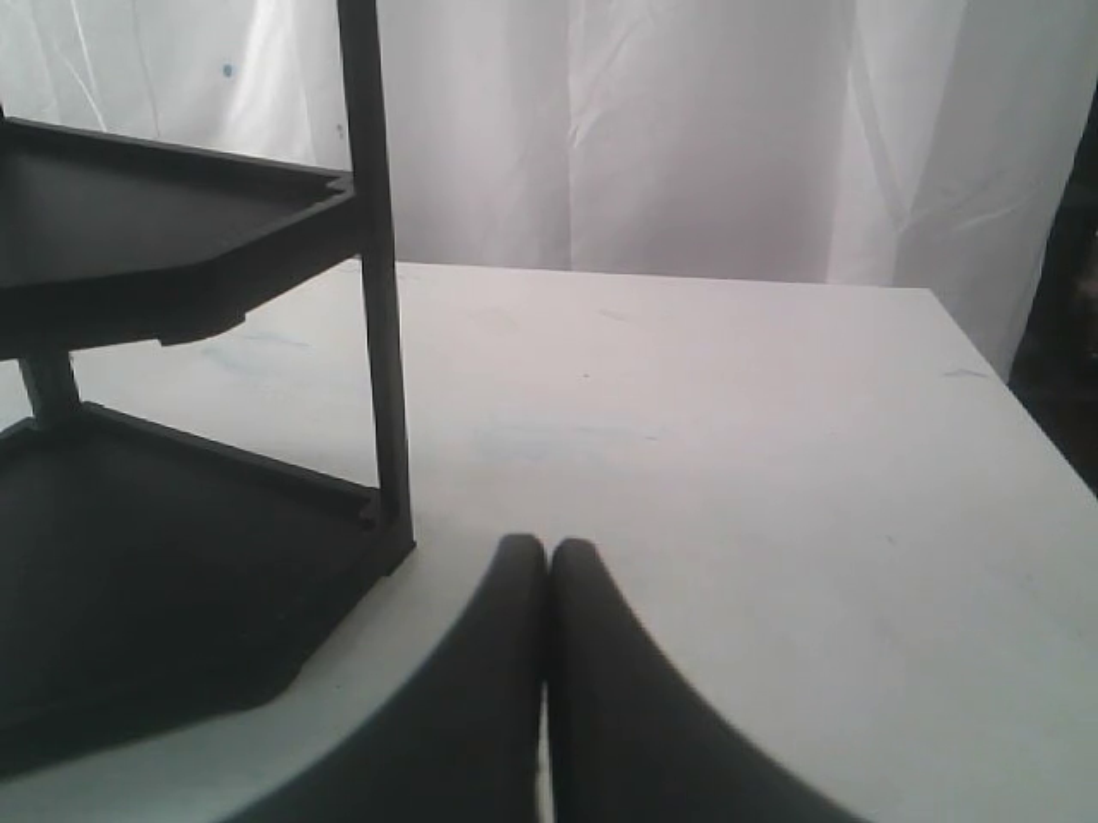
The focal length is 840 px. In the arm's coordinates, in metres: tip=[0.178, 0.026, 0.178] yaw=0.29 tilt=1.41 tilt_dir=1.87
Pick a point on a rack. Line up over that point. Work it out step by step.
Rack: at (174, 431)
Spot straight below the gripper: below the image
Gap right in the image ~ -0.201 m
Gap up in the image ~ 0.299 m
Image right, in the arm's axes = (cos(yaw), sin(yaw)) = (cos(0.29), sin(0.29)) = (0.958, 0.286)
Image up, in the arm's axes = (-sin(yaw), cos(yaw)) = (-0.286, 0.958)
Move = gap right * image right + gap up * image up = -0.201 * (0.958, 0.286) + 0.299 * (-0.286, 0.958) = (-0.278, 0.229) m
Target = tip + move = (0.178, 0.026) + (-0.278, 0.229) = (-0.100, 0.255) m
Length of the move = sqrt((-0.278)**2 + 0.229**2) = 0.360 m
Lined up already (within 0.02 m)? 0.360 >= 0.02, so no
